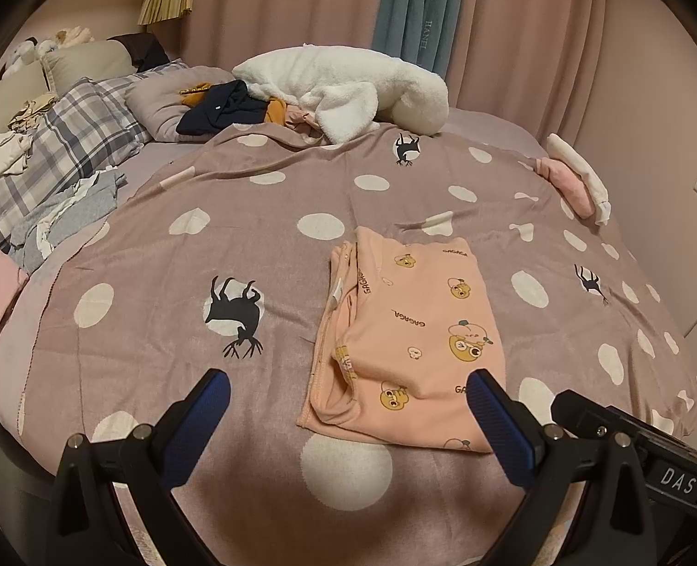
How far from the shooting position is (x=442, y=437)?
0.176 m

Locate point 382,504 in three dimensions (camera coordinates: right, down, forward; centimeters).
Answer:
(2.3, 15.3, 15.0)

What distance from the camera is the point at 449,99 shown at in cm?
105.7

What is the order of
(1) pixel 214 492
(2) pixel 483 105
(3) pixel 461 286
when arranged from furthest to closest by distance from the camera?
1. (2) pixel 483 105
2. (3) pixel 461 286
3. (1) pixel 214 492

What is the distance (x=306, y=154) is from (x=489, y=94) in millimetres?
1137

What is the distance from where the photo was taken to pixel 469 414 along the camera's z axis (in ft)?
0.608

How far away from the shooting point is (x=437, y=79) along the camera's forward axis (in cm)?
49.8

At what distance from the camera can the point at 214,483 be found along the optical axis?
5.63 inches

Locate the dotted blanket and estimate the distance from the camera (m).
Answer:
(167, 248), 0.304 m

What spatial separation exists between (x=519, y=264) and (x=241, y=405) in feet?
1.330

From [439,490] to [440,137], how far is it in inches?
28.09

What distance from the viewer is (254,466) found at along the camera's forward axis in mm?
158

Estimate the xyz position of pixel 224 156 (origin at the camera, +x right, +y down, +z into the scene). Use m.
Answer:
(-0.235, -0.243, 0.460)

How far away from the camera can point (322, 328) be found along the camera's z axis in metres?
0.228

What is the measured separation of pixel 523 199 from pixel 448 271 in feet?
1.357

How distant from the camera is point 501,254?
0.382m

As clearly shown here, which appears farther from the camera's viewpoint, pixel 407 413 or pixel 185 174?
pixel 185 174

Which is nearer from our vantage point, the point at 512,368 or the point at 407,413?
the point at 407,413
